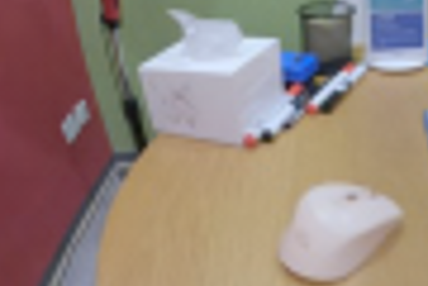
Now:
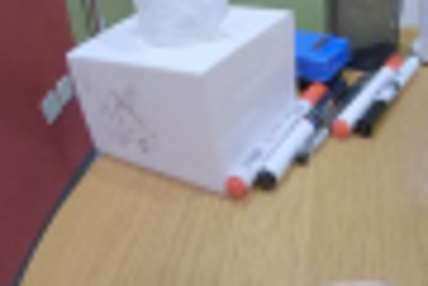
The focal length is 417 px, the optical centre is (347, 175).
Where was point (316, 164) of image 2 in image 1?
[296, 129]
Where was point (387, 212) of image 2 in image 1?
[338, 149]
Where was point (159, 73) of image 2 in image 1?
[205, 76]
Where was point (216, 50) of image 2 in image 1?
[236, 62]
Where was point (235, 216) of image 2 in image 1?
[249, 158]
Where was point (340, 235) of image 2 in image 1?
[310, 161]
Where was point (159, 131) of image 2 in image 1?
[202, 111]
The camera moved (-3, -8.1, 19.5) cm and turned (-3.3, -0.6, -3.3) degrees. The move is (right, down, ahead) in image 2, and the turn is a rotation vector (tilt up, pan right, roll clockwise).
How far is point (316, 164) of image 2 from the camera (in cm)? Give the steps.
Match in image 1: (296, 129)
Lens distortion: small
Corrected for the turn = (296, 129) rotated by (3.3, 0.6, 3.3) degrees = (303, 102)
Shift in y = 102 - 164 = -62 px
Pixels from centre = 102 - 175 = -73 px
Depth = (focal length × move down - pixels from centre × move ahead) / shift = (417 × (-8.1) - (-73) × 19.5) / (-62) = (-3377.7 - (-1423.5)) / (-62) = -1954.2 / (-62) = 31.5 cm
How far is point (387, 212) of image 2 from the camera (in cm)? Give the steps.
Match in image 1: (338, 149)
Lens distortion: small
Corrected for the turn = (338, 149) rotated by (3.3, 0.6, 3.3) degrees = (345, 124)
Shift in y = 124 - 212 = -88 px
Pixels from centre = 124 - 175 = -51 px
Depth = (focal length × move down - pixels from centre × move ahead) / shift = (417 × (-8.1) - (-51) × 19.5) / (-88) = (-3377.7 - (-994.5)) / (-88) = -2383.2 / (-88) = 27.1 cm
